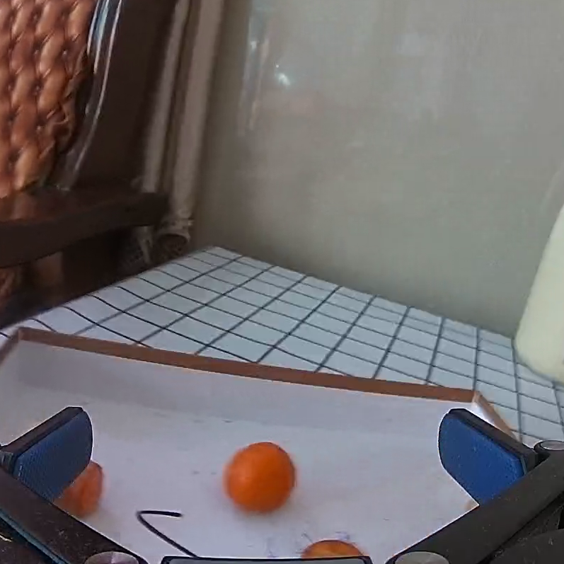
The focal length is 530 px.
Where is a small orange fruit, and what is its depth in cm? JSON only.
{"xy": [261, 471], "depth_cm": 27.1}
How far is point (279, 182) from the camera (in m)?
0.743
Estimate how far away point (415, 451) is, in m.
0.355
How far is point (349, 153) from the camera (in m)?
0.696
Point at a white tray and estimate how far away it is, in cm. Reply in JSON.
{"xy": [170, 417], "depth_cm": 34.4}
